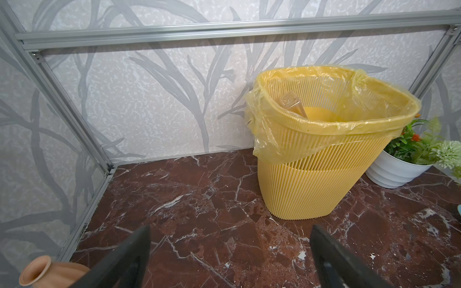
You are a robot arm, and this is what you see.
Input: State whether the fingertips appear to the right or left of the orange vase in the image.
Options: left | right
Output: right
Input: up or down in the image to move the gripper toward the orange vase?
Options: down | up
Output: down
Input: On the image's horizontal axis, does the translucent yellow bag located at column 325, row 147 fall left or right of the orange vase?
Options: right | left
Output: right
Input: To reach the orange vase, which vertical direction in the picture must the translucent yellow bag located at column 325, row 147 travel?
Options: up | down
Output: down
